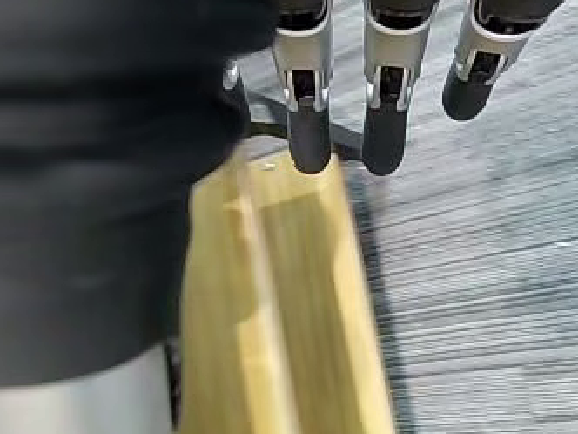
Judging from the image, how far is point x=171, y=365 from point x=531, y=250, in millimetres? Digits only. 546
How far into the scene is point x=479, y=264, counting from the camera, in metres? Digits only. 0.572
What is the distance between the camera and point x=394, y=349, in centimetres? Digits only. 63.2
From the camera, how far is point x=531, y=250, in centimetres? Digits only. 53.9
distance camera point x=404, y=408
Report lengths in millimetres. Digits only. 626
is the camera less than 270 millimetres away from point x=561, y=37 no
